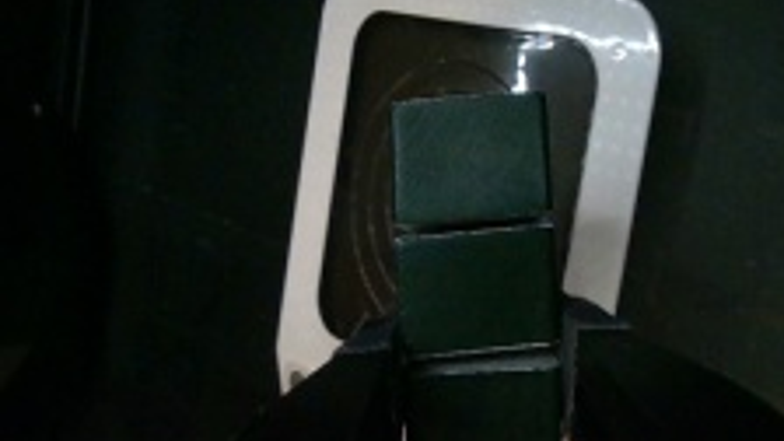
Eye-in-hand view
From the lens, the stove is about 20 centimetres away.
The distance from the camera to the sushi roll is 13 centimetres.
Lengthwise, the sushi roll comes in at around 3 centimetres.
